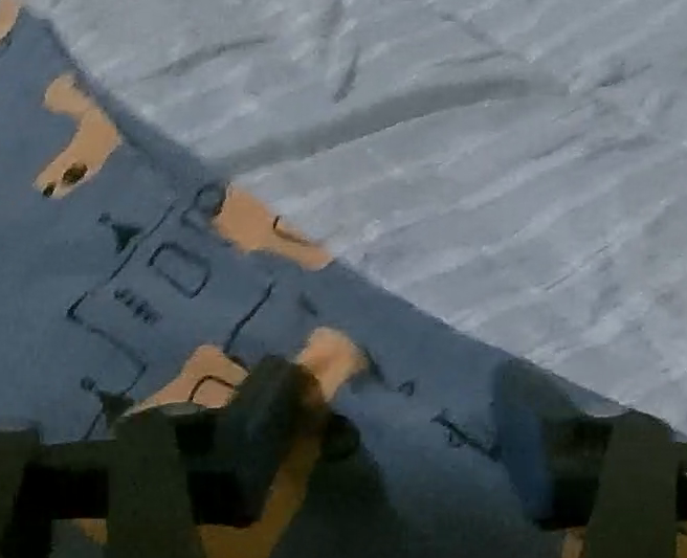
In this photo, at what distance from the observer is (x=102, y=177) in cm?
20.9

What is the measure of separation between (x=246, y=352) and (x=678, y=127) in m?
0.16

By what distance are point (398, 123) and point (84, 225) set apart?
0.10m

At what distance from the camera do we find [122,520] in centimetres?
7.4

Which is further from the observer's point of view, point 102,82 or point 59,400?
point 102,82

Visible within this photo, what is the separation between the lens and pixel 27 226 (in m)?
0.20

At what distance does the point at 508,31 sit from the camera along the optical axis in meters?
0.28

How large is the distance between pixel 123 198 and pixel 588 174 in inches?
5.28

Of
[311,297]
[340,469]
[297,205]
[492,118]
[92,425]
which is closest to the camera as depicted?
[340,469]

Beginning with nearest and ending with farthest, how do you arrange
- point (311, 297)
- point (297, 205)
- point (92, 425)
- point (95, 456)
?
point (95, 456) < point (92, 425) < point (311, 297) < point (297, 205)

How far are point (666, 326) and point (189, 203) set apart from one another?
0.413 feet

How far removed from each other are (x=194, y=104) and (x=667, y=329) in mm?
163

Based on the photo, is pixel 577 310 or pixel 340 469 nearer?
pixel 340 469

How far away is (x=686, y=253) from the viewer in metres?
0.20

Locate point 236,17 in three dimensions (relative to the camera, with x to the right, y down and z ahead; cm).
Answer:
(-4.3, -10.1, 29.1)

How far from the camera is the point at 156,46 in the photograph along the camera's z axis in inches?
10.91

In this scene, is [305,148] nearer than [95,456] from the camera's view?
No

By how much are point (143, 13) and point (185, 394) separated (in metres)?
0.19

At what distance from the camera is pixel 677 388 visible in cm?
17.1

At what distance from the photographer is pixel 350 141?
0.778 ft

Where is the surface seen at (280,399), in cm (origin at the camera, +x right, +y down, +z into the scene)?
(-1.0, 1.9, 12.5)

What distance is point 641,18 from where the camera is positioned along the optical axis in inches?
11.27

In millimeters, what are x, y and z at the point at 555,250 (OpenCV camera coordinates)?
(56, -7, 203)
